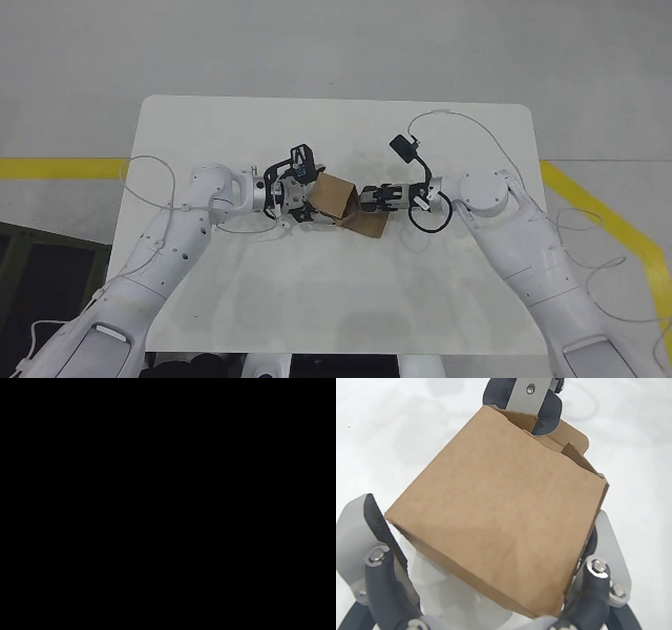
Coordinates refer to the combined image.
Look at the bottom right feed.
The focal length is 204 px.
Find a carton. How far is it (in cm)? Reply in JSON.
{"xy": [495, 522], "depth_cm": 8.6}
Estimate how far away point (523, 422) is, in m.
0.13
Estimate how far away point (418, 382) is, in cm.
21.8
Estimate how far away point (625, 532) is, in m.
0.19
